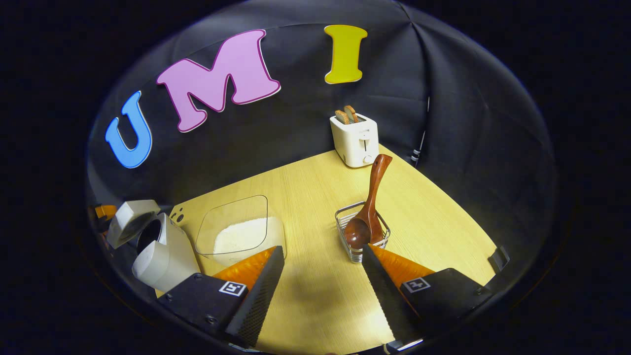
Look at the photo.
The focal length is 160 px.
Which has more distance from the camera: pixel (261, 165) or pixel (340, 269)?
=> Pixel (261, 165) sits farther back.
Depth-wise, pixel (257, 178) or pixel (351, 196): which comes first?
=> Pixel (351, 196) is in front.
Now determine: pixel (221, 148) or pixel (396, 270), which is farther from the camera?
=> pixel (221, 148)
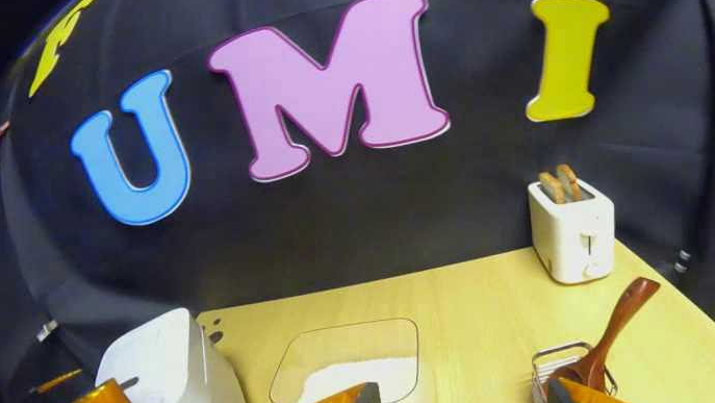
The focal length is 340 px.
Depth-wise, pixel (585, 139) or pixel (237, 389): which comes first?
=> Pixel (237, 389) is in front.
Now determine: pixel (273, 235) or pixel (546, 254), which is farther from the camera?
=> pixel (273, 235)
